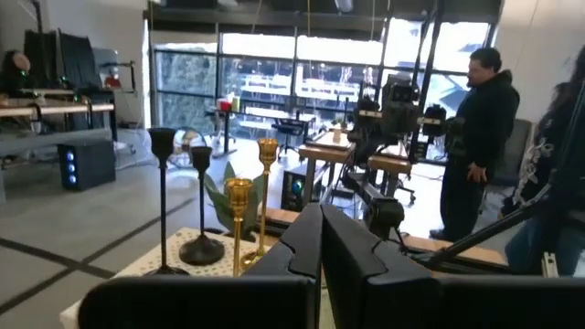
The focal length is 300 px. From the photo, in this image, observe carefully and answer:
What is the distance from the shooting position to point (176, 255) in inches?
18.01

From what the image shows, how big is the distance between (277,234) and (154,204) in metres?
2.71

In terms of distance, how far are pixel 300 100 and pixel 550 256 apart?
4458 mm

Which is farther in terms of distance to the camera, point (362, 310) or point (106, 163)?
point (106, 163)

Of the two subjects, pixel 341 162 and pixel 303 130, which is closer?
pixel 341 162

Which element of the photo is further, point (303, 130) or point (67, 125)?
point (303, 130)

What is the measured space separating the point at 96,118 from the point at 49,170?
879 mm

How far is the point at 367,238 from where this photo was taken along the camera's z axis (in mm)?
76

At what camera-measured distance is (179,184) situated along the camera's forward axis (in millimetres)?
3738

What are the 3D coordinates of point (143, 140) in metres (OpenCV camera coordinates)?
(-2.606, -0.469, 5.075)

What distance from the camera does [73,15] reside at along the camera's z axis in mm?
4189

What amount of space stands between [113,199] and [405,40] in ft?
14.55

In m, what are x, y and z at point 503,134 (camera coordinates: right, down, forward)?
(1.381, -0.216, 1.939)

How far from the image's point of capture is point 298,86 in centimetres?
488.4

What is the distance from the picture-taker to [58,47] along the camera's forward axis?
11.239ft

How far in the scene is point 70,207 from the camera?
9.470ft

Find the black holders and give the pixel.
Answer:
[164,201]

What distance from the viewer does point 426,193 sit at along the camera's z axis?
403.0cm
